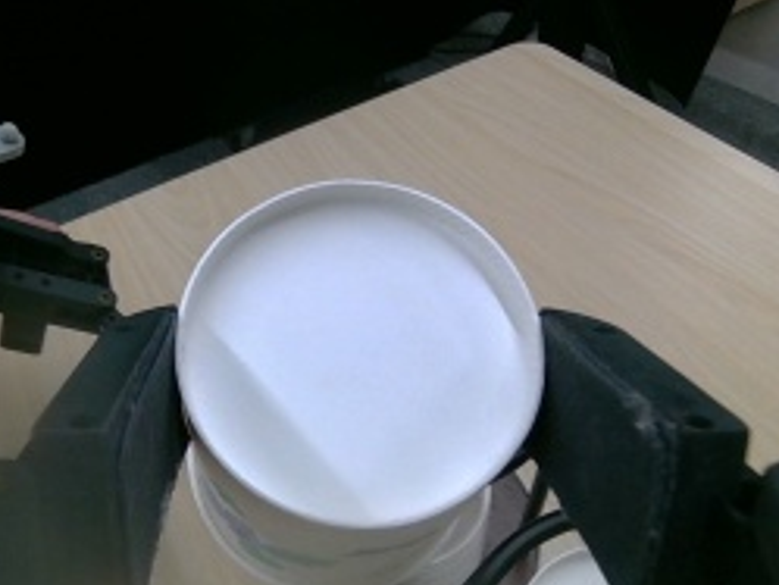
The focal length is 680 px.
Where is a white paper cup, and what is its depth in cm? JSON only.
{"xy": [358, 323], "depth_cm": 9.3}
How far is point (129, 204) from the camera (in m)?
0.527
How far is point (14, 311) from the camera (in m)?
0.263
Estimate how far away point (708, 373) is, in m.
0.357
